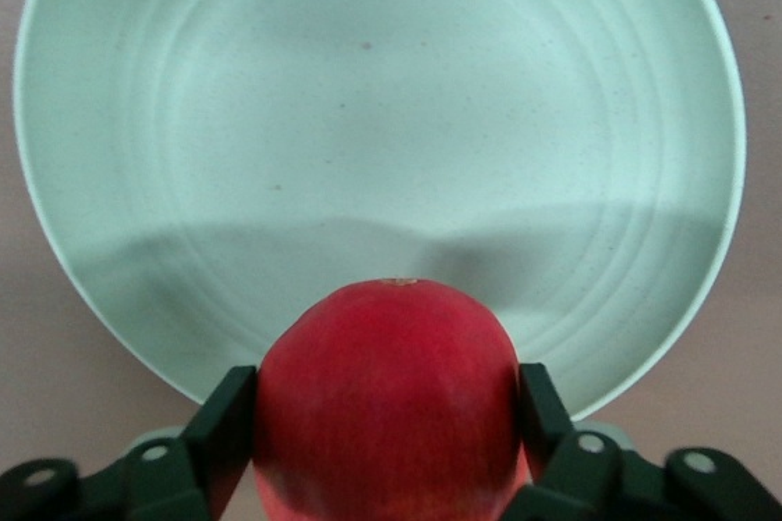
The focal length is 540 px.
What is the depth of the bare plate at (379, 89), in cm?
16.5
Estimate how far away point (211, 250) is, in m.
0.206
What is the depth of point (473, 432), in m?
0.125
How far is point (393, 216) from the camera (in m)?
0.196
